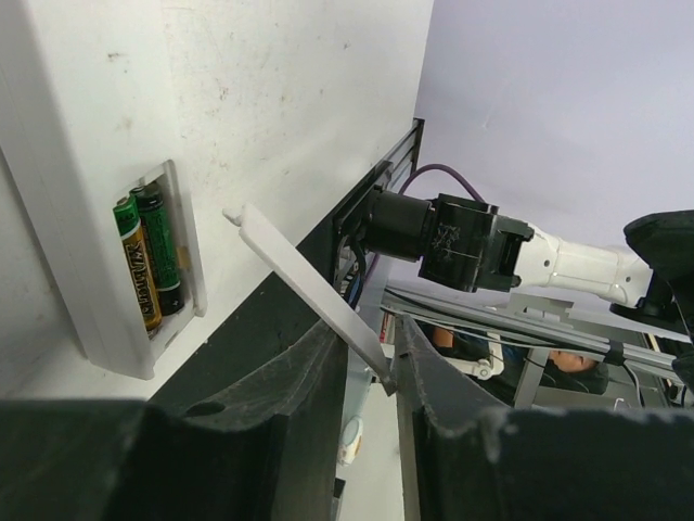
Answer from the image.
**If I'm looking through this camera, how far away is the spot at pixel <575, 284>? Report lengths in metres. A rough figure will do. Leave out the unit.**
0.45

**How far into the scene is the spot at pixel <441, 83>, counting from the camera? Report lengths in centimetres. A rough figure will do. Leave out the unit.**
67

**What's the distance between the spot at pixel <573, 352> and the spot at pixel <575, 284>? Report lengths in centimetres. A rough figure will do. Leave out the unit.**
37

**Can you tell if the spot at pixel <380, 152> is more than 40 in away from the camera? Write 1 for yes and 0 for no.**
0

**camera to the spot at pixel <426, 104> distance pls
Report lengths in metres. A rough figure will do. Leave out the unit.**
0.70

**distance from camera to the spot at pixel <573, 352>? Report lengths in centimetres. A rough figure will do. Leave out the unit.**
76

